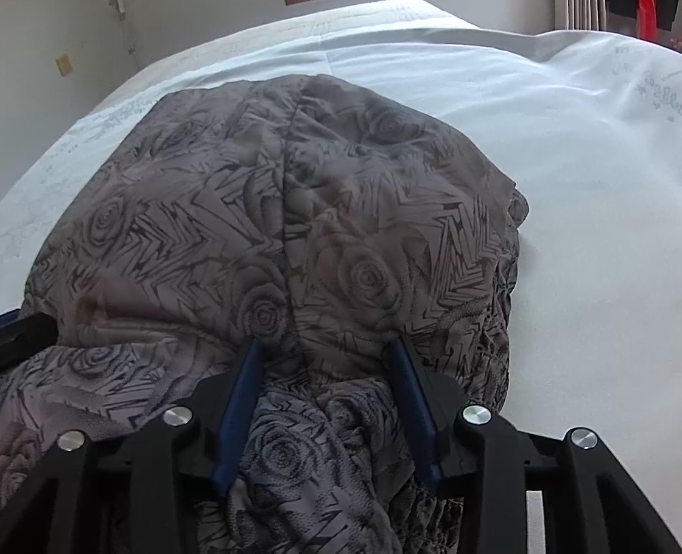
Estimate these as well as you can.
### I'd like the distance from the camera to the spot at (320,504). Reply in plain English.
Roughly 74 millimeters.

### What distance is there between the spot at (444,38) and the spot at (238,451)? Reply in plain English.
That's roughly 525 millimeters.

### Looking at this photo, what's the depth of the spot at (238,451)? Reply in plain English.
It's 75 millimeters away.

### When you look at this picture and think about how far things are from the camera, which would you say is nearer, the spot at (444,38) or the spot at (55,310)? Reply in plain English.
The spot at (55,310) is the nearer one.

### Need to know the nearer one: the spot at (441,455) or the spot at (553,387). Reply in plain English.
The spot at (441,455).

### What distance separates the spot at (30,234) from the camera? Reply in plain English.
301 millimeters from the camera.

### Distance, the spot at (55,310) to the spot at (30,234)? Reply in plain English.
approx 300 millimeters

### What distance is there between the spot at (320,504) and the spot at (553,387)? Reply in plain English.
Roughly 102 millimeters in a straight line.

